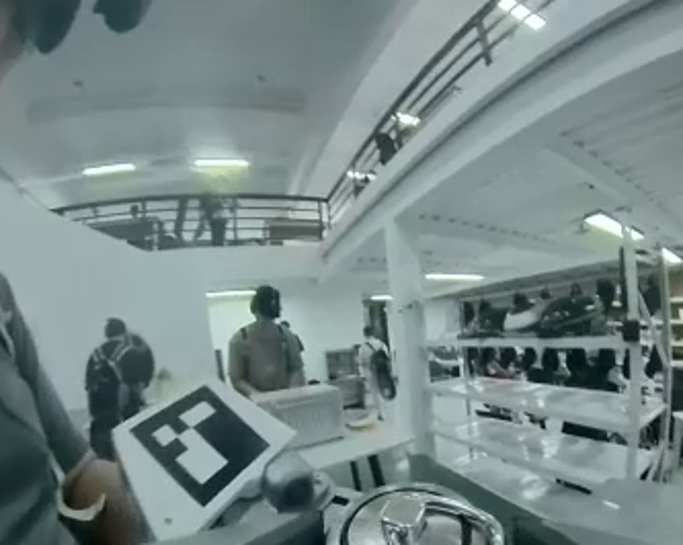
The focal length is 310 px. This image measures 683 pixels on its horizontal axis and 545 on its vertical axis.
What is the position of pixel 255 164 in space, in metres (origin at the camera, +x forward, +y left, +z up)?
(7.125, 1.902, 2.378)

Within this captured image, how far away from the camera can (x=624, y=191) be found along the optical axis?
7.477 feet

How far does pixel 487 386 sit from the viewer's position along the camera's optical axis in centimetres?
226.2

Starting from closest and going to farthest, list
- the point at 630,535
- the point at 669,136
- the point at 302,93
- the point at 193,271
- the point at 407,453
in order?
1. the point at 630,535
2. the point at 669,136
3. the point at 407,453
4. the point at 193,271
5. the point at 302,93

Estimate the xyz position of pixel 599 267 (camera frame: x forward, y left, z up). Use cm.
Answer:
(133.9, -135.9, 11.4)

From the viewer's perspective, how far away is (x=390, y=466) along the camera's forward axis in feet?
8.593

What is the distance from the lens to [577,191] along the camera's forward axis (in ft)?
8.748

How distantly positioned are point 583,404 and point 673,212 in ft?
11.007

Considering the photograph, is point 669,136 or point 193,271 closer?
point 669,136

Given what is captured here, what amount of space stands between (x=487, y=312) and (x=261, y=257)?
3859 mm

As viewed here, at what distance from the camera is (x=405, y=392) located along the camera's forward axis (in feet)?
9.230

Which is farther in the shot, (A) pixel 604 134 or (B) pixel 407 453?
(B) pixel 407 453

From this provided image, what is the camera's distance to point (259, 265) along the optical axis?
5.170m

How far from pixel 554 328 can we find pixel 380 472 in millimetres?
1275

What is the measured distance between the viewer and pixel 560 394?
1.636 metres

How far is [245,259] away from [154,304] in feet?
6.551

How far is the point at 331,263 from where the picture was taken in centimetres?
506.7
